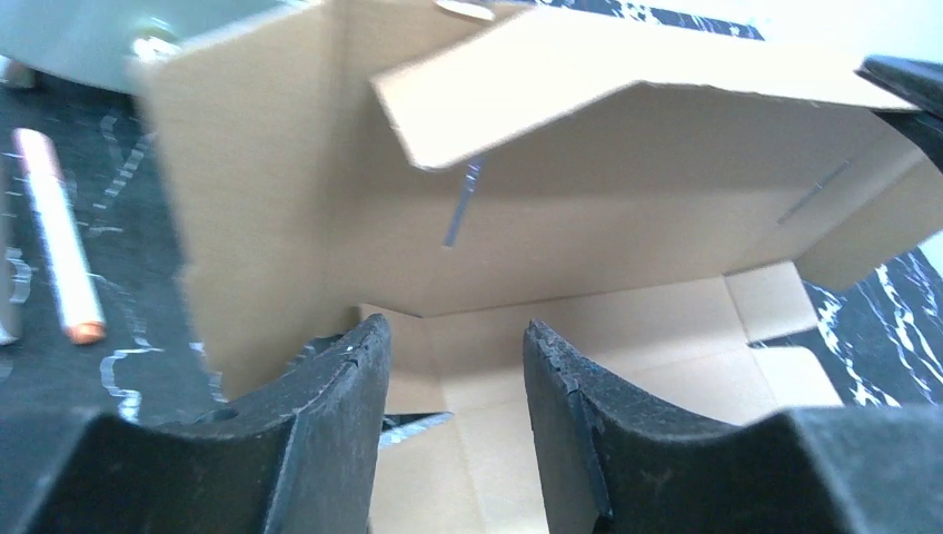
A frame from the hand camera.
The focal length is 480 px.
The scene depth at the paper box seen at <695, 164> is 242 millimeters.
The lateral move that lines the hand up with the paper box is 120 millimeters to the right.
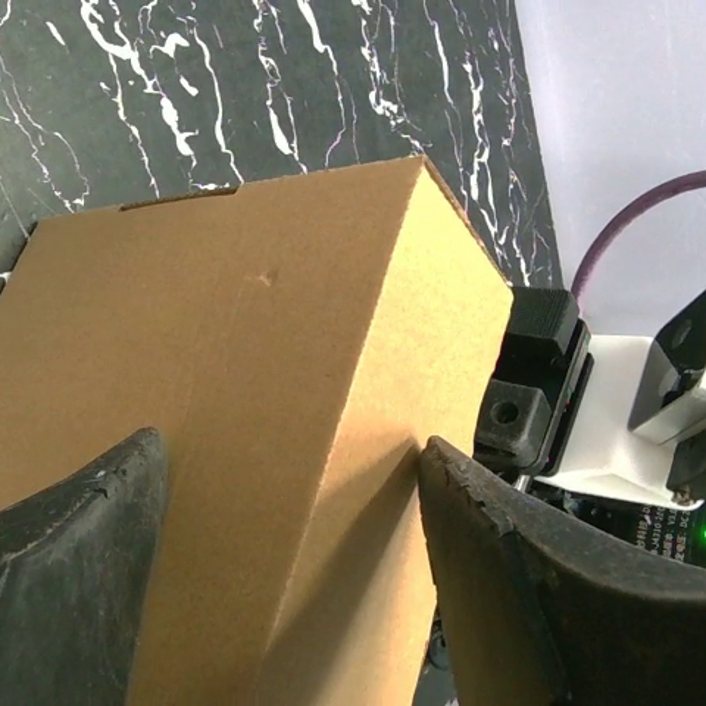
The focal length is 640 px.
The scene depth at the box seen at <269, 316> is 147 millimeters.
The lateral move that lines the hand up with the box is 4 millimeters to the left.
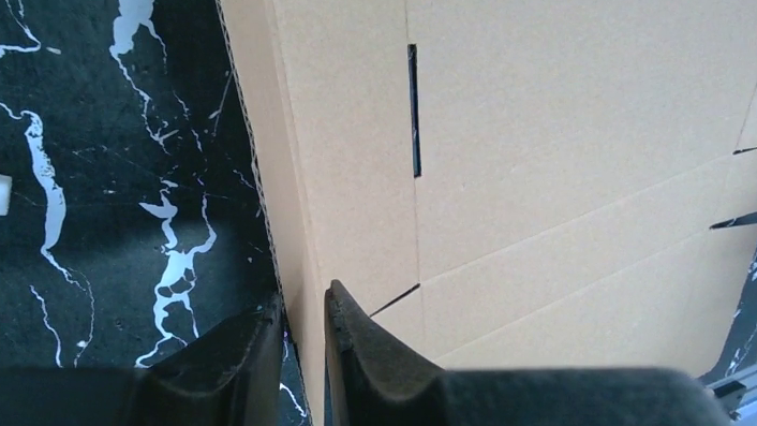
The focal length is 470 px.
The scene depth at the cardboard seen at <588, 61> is 227 millimeters.
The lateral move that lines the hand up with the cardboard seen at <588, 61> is 140 millimeters to the right.
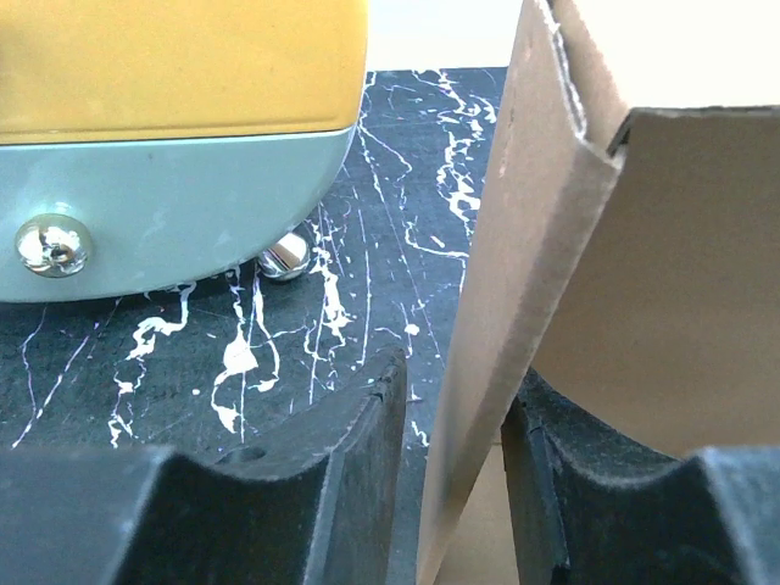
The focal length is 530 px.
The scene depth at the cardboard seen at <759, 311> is 158 millimeters.
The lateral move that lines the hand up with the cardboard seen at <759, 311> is 93 millimeters to the right.
